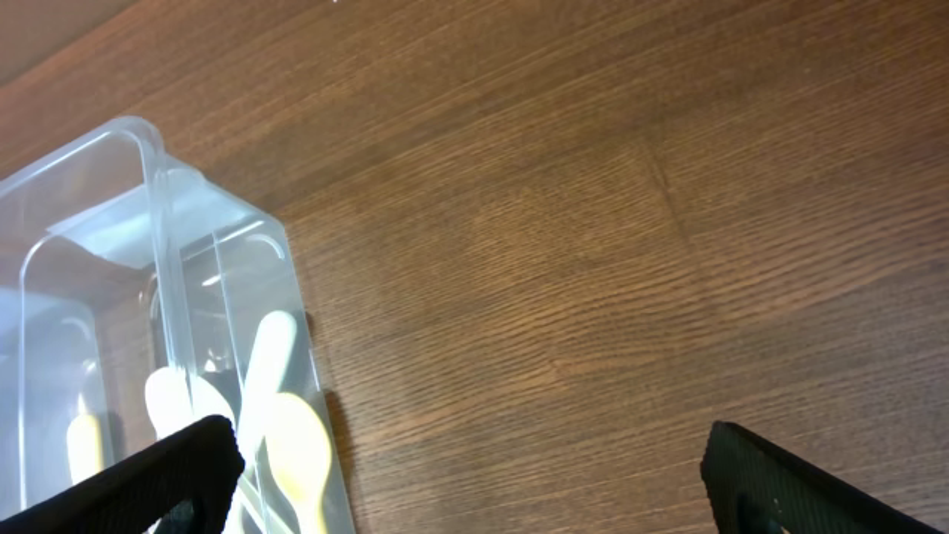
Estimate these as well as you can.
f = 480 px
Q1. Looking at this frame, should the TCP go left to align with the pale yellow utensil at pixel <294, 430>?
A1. yes

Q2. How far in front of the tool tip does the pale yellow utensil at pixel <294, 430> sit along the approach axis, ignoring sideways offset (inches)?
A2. roughly 4.3 in

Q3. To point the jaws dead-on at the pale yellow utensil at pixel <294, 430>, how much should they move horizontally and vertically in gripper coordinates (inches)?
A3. left by 3.4 in; down by 4.0 in

